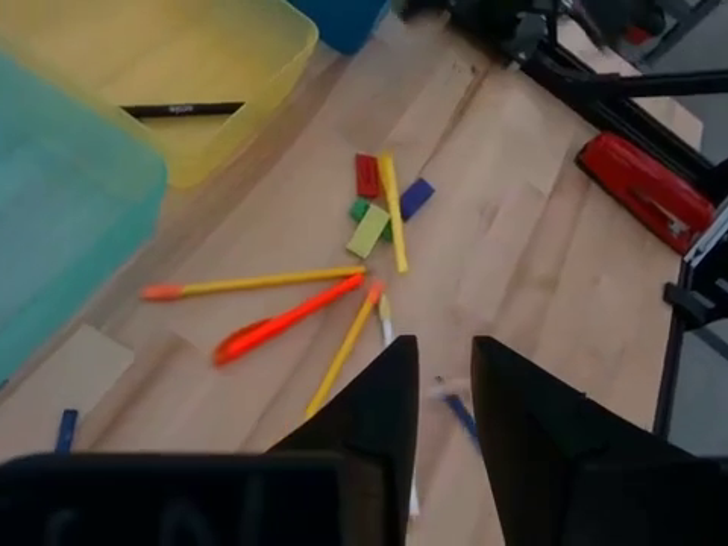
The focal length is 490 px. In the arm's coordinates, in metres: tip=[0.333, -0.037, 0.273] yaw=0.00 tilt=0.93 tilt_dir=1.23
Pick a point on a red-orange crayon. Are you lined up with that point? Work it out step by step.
Red-orange crayon: at (290, 322)
Spot straight below the gripper: (254, 489)
Gap right in the picture ≈ 0.007 m
Gap up in the picture ≈ 0.120 m
Picture right, in the arm's axes = (cos(yaw), sin(yaw)) = (cos(0.00), sin(0.00)) = (1.000, 0.000)
Picture up, in the arm's axes = (-sin(yaw), cos(yaw)) = (0.000, 1.000)
Move = gap right × picture right + gap up × picture up = 0.007 × (1.000, 0.000) + 0.120 × (0.000, 1.000) = (0.007, 0.120) m
New position = tip + move = (0.333, -0.037) + (0.007, 0.120) = (0.340, 0.083) m
Length of the move = √(0.007² + 0.120²) = 0.120 m
Lined up (within 0.02 m)? 0.120 ≥ 0.02, so no
